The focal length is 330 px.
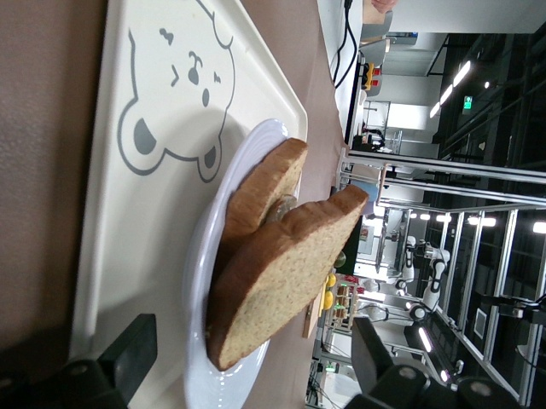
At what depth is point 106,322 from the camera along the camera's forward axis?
5.75 inches

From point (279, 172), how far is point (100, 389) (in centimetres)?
15.1

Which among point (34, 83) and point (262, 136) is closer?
point (34, 83)

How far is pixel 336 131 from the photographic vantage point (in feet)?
3.31

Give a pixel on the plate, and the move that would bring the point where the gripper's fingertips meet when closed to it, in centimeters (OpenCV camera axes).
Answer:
(197, 290), offset (-2.5, -2.4, -1.3)

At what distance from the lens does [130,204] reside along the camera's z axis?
15.0 centimetres

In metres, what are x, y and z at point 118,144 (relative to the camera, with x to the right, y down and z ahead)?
(-0.066, -0.027, 0.137)

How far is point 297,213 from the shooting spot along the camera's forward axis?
0.653 ft

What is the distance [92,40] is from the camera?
119 mm

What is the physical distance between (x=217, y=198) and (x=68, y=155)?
0.07 meters

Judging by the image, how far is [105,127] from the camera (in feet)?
0.42

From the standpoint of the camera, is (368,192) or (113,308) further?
(368,192)

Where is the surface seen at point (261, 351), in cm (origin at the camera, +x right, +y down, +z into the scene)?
(-1.3, 13.2, 30.3)

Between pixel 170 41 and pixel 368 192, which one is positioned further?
pixel 368 192

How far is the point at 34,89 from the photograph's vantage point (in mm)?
102

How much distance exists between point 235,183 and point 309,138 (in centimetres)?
40.9

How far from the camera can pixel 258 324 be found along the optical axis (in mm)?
208

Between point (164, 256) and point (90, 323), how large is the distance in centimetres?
6.3
